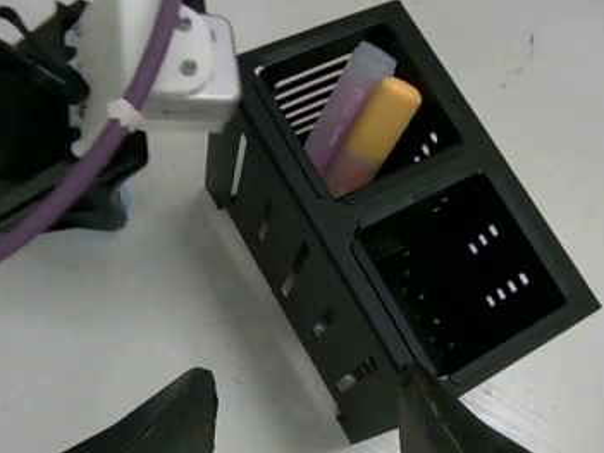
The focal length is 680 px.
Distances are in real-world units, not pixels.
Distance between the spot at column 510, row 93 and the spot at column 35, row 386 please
About 38.5 cm.

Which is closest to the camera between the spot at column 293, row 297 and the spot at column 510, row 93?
The spot at column 293, row 297.

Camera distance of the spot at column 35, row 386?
About 37.9 cm.

